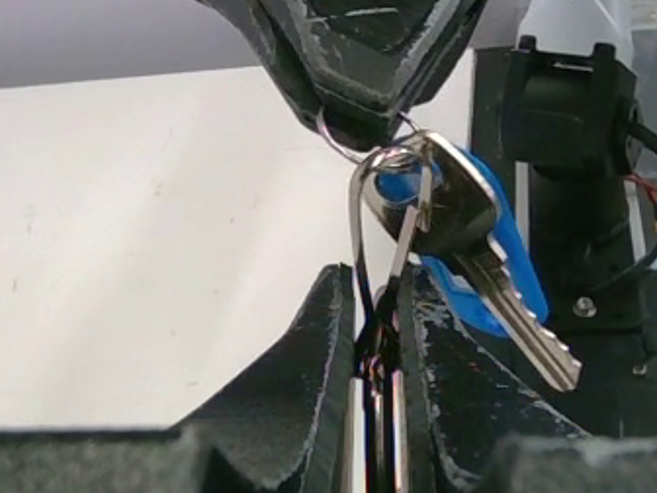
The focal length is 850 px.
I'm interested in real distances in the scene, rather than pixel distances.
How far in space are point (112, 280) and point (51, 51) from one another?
37.3 centimetres

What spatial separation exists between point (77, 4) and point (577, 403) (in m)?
0.641

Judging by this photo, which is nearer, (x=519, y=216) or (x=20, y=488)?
(x=20, y=488)

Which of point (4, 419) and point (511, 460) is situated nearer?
point (511, 460)

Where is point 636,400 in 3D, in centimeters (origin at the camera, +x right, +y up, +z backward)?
(18.0, -8.9, -48.9)

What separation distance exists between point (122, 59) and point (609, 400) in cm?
63.0

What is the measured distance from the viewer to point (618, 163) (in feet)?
1.732

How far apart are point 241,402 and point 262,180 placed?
2.026ft

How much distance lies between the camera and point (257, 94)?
2.597 ft

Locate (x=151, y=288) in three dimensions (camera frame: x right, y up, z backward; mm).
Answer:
(-128, -30, -641)

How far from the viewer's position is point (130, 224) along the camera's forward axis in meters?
0.698

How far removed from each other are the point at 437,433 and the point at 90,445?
4.7cm

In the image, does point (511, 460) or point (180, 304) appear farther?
point (180, 304)

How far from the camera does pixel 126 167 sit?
752mm

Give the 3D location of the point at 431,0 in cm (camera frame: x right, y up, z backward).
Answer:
(2.0, 4.8, -16.2)

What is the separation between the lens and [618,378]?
19.73 inches

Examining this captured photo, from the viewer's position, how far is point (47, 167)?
77.7 centimetres

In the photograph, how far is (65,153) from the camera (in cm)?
79.0

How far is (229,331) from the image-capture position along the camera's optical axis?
23.32 inches

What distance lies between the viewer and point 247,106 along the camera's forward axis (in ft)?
2.560

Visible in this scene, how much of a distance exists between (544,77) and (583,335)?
16.3 cm
